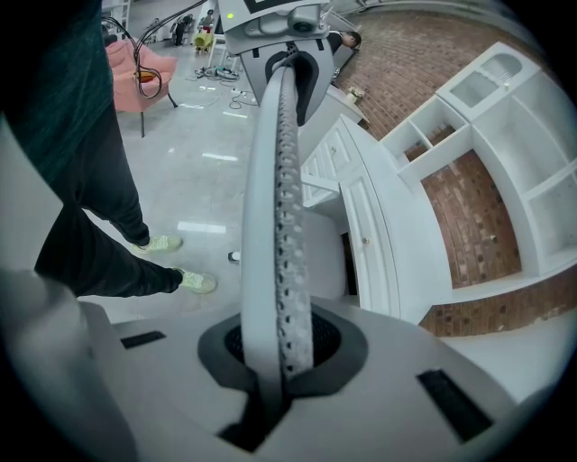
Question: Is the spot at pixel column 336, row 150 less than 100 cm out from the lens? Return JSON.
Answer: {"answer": true}

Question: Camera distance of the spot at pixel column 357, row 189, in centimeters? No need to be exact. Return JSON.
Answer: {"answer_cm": 49}

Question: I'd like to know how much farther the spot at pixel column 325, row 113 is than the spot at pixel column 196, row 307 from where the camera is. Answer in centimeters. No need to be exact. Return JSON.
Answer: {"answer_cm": 38}

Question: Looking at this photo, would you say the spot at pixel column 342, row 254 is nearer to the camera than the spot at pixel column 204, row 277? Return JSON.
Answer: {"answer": false}

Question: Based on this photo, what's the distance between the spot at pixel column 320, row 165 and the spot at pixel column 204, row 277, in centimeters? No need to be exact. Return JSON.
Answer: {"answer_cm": 96}

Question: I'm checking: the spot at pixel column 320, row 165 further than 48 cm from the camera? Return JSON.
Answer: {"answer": true}

